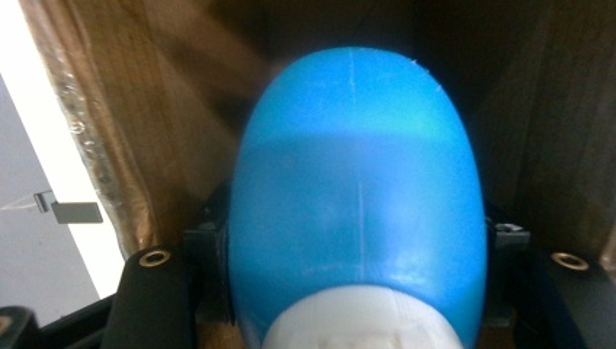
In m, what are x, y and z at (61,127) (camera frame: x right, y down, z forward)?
(-0.202, -0.039, 0.257)

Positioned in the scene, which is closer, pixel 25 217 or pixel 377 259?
pixel 377 259

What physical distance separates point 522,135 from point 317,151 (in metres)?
0.056

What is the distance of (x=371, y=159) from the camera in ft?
0.225

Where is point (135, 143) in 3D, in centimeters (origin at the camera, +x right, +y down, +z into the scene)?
(-3.7, -0.7, 6.7)

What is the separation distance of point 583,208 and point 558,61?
3.2 cm

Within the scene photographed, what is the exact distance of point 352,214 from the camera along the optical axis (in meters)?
0.066

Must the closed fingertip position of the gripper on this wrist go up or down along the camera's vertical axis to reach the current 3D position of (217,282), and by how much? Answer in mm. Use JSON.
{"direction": "down", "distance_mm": 19}

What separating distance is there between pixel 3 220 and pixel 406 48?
4.847 ft

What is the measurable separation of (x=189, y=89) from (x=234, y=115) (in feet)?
0.124

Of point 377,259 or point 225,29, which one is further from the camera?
point 225,29

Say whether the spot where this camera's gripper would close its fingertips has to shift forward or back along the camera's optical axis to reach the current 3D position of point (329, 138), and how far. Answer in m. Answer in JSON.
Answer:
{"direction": "back", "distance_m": 0.043}

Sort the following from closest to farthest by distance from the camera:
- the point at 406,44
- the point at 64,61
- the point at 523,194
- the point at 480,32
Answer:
1. the point at 64,61
2. the point at 523,194
3. the point at 480,32
4. the point at 406,44

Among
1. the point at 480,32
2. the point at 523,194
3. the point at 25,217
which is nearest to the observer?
the point at 523,194

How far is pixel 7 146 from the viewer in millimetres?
996

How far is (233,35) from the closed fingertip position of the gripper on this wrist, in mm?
79

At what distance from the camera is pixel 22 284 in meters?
1.220

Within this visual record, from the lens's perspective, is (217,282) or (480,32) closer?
(217,282)

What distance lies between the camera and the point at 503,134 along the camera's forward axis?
3.57 inches

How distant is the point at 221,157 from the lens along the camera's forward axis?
0.102 meters

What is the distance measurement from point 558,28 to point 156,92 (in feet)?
0.300

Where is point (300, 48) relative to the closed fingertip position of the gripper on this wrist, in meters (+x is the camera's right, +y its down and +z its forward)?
(-0.015, -0.087, 0.084)

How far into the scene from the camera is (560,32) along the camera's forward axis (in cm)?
6.7

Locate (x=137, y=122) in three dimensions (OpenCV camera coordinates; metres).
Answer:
(-0.037, -0.011, 0.068)

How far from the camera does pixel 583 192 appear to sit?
0.206 feet

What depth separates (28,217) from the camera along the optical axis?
109.3 centimetres
